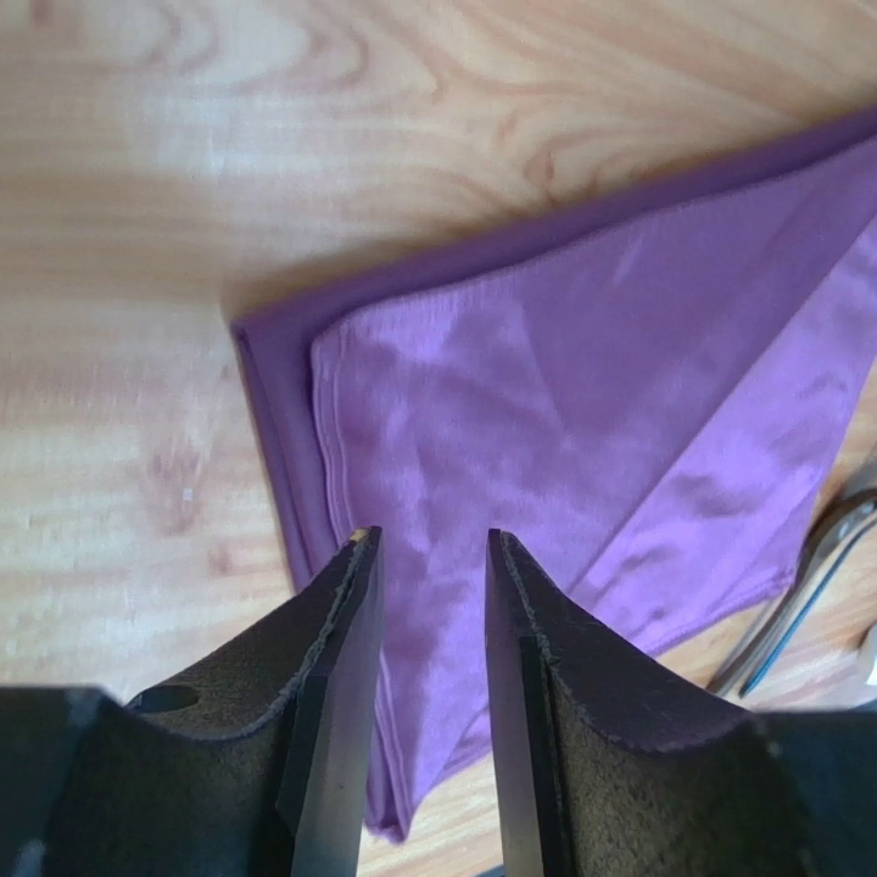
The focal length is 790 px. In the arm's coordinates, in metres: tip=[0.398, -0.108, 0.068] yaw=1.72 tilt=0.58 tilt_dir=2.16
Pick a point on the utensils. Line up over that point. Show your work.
Utensils: pixel (841, 530)
Where the gripper would land: (319, 408)
Gap right in the image: about 0.269 m
Gap up in the image: about -0.164 m
Image right, in the arm's axes = (cos(yaw), sin(yaw)) = (cos(1.72), sin(1.72)) = (-0.149, 0.989)
Image up, in the arm's axes = (-sin(yaw), cos(yaw)) = (-0.989, -0.149)
Move = gap right * image right + gap up * image up = 0.269 * (-0.149, 0.989) + (-0.164) * (-0.989, -0.149) = (0.122, 0.290) m
Goal = tip + move = (0.398, -0.108) + (0.122, 0.290) = (0.520, 0.182) m
Distance to move = sqrt(0.122^2 + 0.290^2) = 0.315 m
Lined up before the move (within 0.02 m)? 0.315 >= 0.02, so no
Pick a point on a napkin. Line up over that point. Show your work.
Napkin: pixel (598, 420)
Where the gripper would land: (319, 408)
Gap right in the image: about 0.094 m
Gap up in the image: about -0.039 m
Image right, in the arm's axes = (cos(yaw), sin(yaw)) = (cos(1.72), sin(1.72)) = (-0.149, 0.989)
Image up, in the arm's axes = (-sin(yaw), cos(yaw)) = (-0.989, -0.149)
Move = gap right * image right + gap up * image up = 0.094 * (-0.149, 0.989) + (-0.039) * (-0.989, -0.149) = (0.025, 0.099) m
Goal = tip + move = (0.398, -0.108) + (0.025, 0.099) = (0.423, -0.009) m
Distance to move = sqrt(0.025^2 + 0.099^2) = 0.102 m
Lined up before the move (within 0.02 m)? 0.102 >= 0.02, so no
